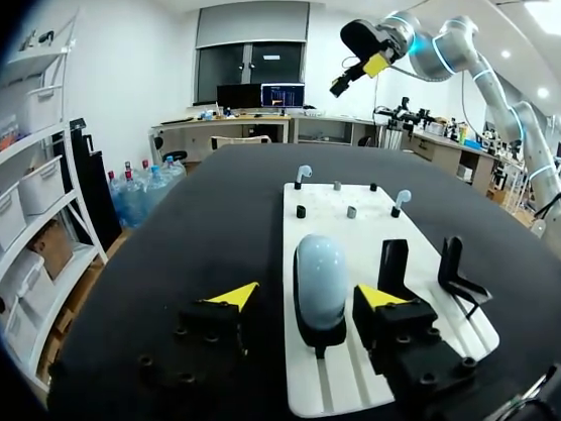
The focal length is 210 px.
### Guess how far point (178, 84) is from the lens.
Approx. 2.40 meters.

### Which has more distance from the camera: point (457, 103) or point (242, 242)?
Point (457, 103).

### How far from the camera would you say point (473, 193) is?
Approx. 0.34 meters.

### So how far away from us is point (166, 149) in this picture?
Approx. 2.71 meters.

